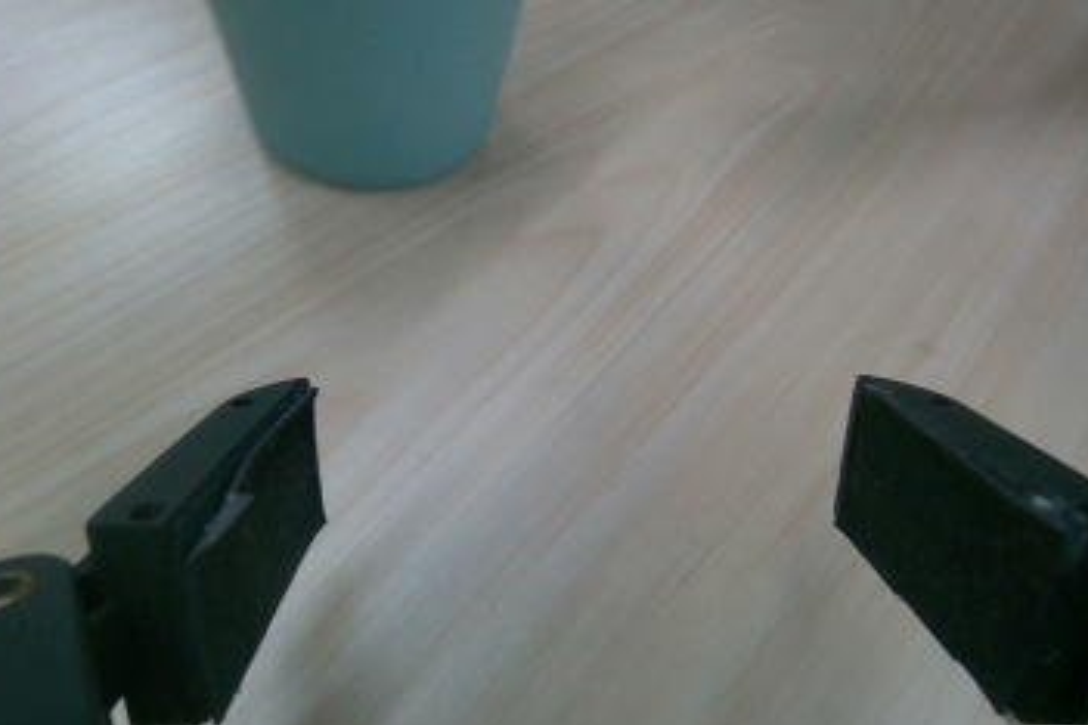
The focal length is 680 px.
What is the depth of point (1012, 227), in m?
0.218
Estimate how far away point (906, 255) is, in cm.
20.3
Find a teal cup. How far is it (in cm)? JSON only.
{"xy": [370, 75], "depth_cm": 15.0}
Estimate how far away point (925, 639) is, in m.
0.140
